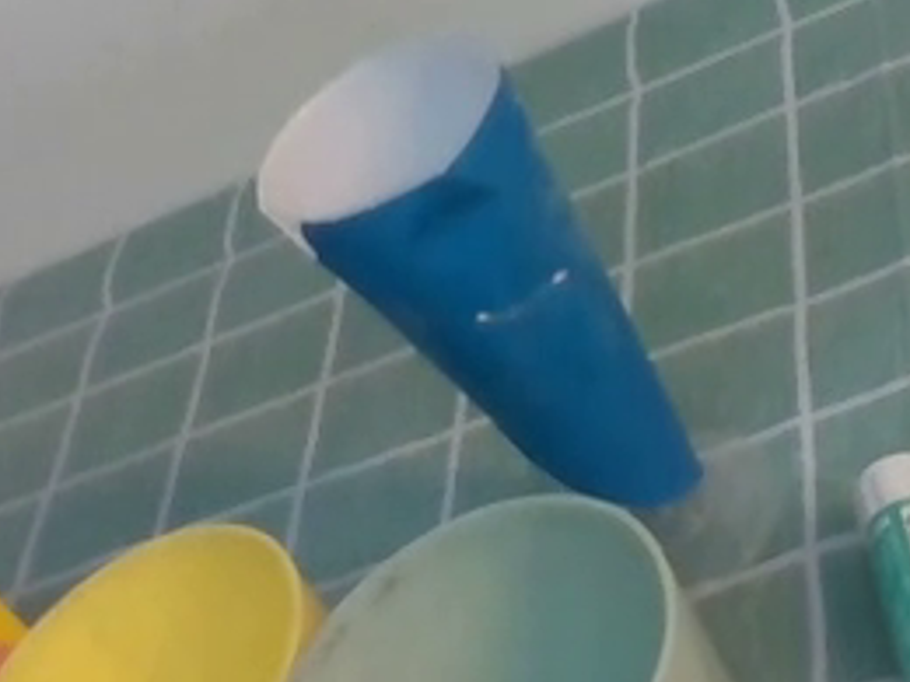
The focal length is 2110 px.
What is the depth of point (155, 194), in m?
0.69
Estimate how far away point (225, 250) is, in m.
0.64
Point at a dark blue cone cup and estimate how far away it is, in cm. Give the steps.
Location: (407, 176)
Endpoints: (328, 88), (674, 410)
Apparent size = √((674 - 328)² + (410 - 88)²) = 473 px
True size ≈ 9.9 cm
Depth = focal length · true size / apparent size = 2110 · 9.9 / 473 = 44.2 cm
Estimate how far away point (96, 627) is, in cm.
41.0
